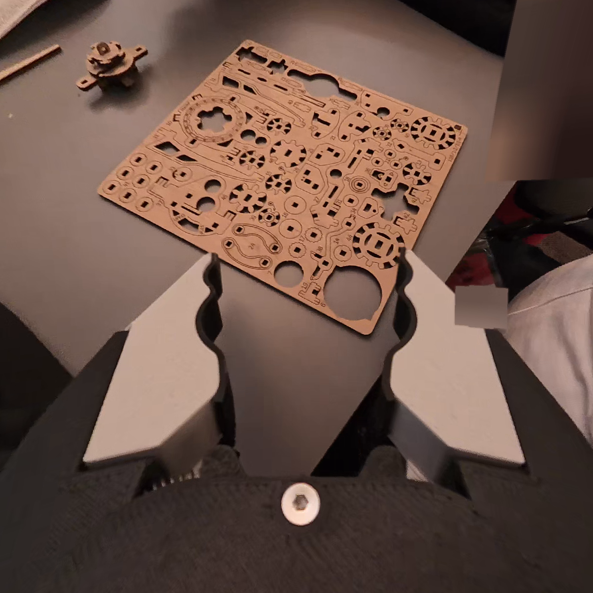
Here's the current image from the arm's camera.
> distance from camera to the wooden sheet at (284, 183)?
7.7 inches.
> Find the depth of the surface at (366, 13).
10.0 inches.
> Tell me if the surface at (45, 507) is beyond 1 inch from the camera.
Yes.
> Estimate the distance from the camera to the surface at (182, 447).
2.7 inches.
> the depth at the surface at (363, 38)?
9.6 inches.
